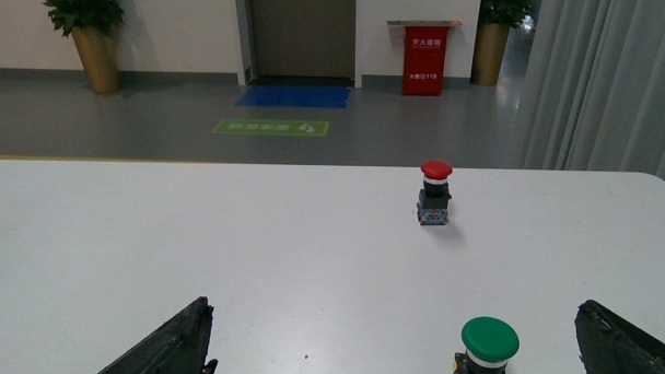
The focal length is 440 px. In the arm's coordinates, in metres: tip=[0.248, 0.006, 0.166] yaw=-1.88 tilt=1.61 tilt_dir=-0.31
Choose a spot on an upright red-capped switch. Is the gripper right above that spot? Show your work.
Upright red-capped switch: at (434, 193)
Going straight down, the gripper lands: below the image
Gap right in the image ≈ 0.088 m
Gap up in the image ≈ 0.400 m
Image right, in the arm's axes = (cos(yaw), sin(yaw)) = (cos(-1.88), sin(-1.88)) = (-0.304, -0.953)
Image up, in the arm's axes = (-sin(yaw), cos(yaw)) = (0.953, -0.304)
Move = gap right · image right + gap up · image up = 0.088 · (-0.304, -0.953) + 0.400 · (0.953, -0.304) = (0.354, -0.205) m
Goal = tip + move = (0.248, 0.006) + (0.354, -0.205) = (0.602, -0.199) m
Length of the move = √(0.354² + (-0.205)²) = 0.409 m
Lined up (within 0.02 m)? 0.409 ≥ 0.02, so no
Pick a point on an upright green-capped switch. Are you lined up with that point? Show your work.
Upright green-capped switch: at (483, 366)
Going straight down, the gripper lands: below the image
Gap right in the image ≈ 0.073 m
Gap up in the image ≈ 0.125 m
Image right, in the arm's axes = (cos(yaw), sin(yaw)) = (cos(-1.88), sin(-1.88)) = (-0.304, -0.953)
Image up, in the arm's axes = (-sin(yaw), cos(yaw)) = (0.953, -0.304)
Move = gap right · image right + gap up · image up = 0.073 · (-0.304, -0.953) + 0.125 · (0.953, -0.304) = (0.097, -0.108) m
Goal = tip + move = (0.248, 0.006) + (0.097, -0.108) = (0.345, -0.102) m
Length of the move = √(0.097² + (-0.108)²) = 0.145 m
Lined up (within 0.02 m)? 0.145 ≥ 0.02, so no
